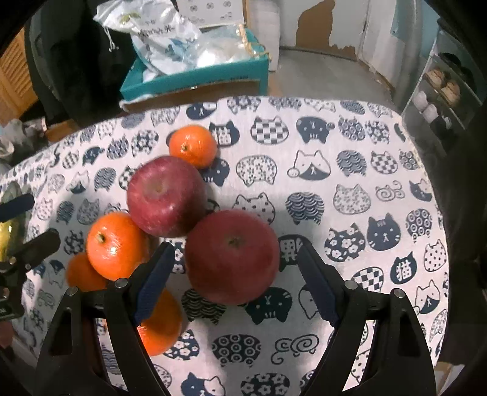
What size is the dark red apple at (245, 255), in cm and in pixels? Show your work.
True size ≈ 6.1 cm
Endpoints: (185, 261), (279, 253)
Size in the image = √((279 − 185)² + (261 − 253)²) = 94 px
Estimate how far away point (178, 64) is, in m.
0.367
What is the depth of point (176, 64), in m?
0.365
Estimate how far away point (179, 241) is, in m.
0.172
